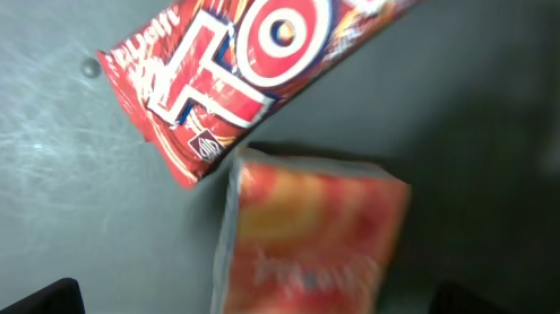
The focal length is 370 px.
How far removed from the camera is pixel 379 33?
13.2 centimetres

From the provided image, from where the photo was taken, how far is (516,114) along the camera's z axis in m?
0.14

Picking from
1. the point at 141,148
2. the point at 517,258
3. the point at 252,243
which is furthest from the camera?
the point at 517,258

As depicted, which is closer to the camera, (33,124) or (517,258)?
(33,124)

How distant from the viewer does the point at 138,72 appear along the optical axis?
4.73 inches

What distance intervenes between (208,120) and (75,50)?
5.3cm

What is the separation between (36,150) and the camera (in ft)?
0.42

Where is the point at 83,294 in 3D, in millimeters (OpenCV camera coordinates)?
(-79, 55, 140)

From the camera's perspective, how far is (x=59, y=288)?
3.35 inches

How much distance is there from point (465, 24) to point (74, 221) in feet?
0.53

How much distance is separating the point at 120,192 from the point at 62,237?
30 mm

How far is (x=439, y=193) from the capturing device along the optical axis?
146 millimetres

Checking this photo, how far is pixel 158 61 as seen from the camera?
0.390 feet

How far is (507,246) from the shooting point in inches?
5.96

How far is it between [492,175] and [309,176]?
8.3 cm

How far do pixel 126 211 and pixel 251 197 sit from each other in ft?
0.20

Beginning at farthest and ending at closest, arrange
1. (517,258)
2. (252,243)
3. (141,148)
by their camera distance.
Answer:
(517,258)
(141,148)
(252,243)

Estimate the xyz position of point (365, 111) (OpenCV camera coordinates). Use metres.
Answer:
(0.031, -0.016, 0.137)

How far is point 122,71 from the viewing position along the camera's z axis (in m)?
0.12

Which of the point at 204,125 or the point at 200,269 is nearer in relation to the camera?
the point at 204,125

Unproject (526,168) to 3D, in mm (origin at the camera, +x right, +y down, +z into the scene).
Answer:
(94, 5, 147)

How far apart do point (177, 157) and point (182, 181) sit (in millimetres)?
10
